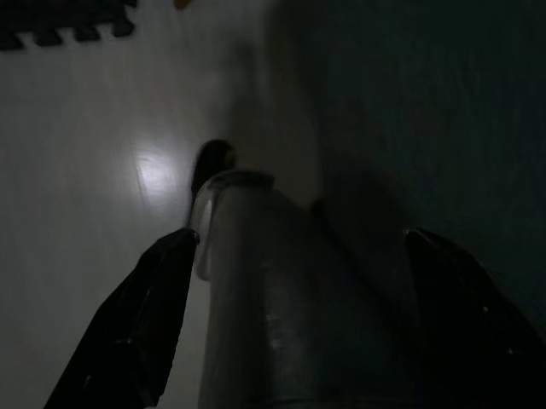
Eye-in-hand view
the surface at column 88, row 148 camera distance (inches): 22
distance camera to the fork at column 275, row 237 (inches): Not found.
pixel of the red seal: Not visible.
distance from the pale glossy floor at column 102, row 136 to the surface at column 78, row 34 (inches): 6
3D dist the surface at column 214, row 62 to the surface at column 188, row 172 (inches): 7
